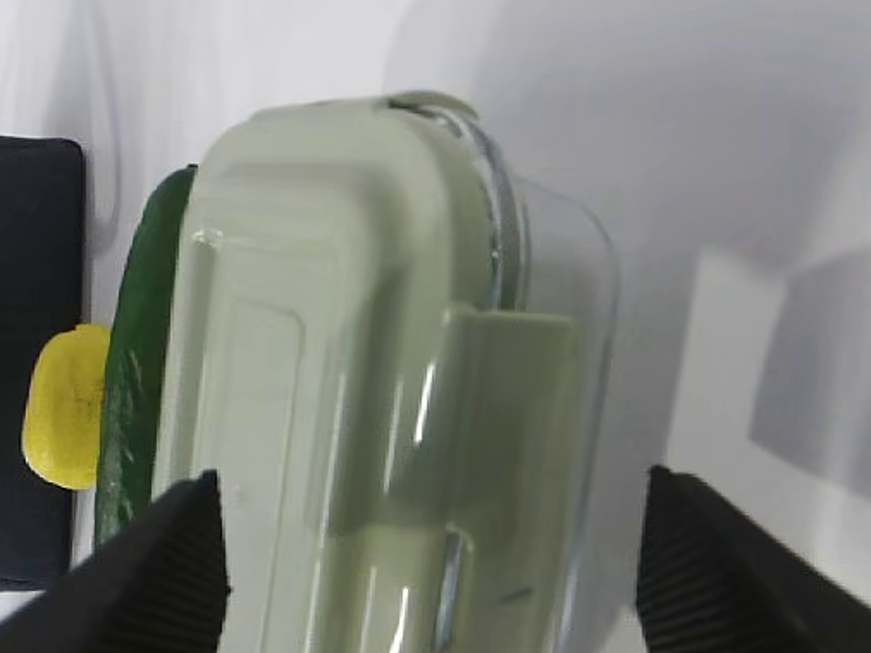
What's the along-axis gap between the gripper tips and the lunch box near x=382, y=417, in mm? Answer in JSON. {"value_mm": 17}
